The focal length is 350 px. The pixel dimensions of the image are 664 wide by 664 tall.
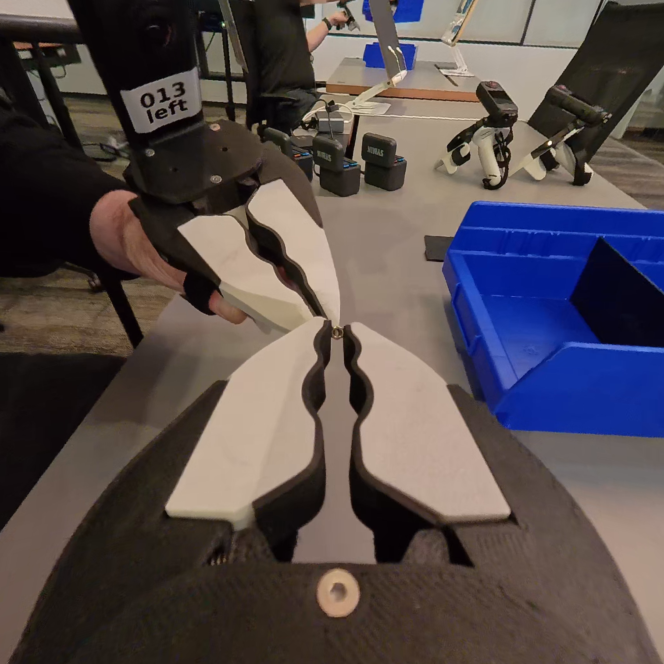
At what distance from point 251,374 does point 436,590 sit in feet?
0.22

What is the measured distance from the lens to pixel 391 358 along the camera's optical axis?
10.5 cm

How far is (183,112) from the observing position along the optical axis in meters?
0.20

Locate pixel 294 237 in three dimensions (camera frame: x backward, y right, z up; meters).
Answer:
(-0.184, -0.019, 0.048)

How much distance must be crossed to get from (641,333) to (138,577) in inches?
15.25

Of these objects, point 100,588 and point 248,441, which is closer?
point 100,588

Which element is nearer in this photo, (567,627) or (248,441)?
(567,627)

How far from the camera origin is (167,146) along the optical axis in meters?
0.20

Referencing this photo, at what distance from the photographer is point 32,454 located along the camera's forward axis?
0.26m

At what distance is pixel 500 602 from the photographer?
47mm

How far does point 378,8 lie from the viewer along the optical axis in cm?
116.2

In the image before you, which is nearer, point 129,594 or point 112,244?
point 129,594

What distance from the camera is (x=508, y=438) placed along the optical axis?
0.08 m

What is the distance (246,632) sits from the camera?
4.5 centimetres

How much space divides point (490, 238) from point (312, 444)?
1.183ft

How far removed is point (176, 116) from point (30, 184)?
0.16 meters

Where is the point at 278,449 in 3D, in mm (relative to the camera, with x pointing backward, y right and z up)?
(-76, -11, -26)
